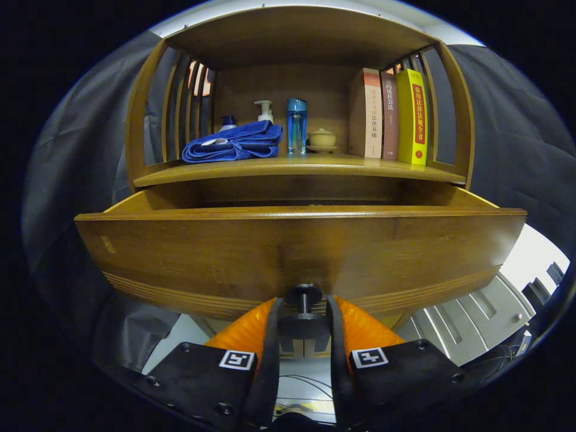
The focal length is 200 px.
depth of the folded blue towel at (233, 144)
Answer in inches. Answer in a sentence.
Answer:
The camera depth at the folded blue towel at (233, 144) is 12.6 inches.
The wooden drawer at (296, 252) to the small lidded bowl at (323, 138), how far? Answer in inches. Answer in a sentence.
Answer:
Between the wooden drawer at (296, 252) and the small lidded bowl at (323, 138), the distance is 17.6 inches.
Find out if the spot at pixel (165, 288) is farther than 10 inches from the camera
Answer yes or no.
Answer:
No
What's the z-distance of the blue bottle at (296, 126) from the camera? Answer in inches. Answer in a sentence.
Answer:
The camera sees the blue bottle at (296, 126) at a depth of 19.5 inches.
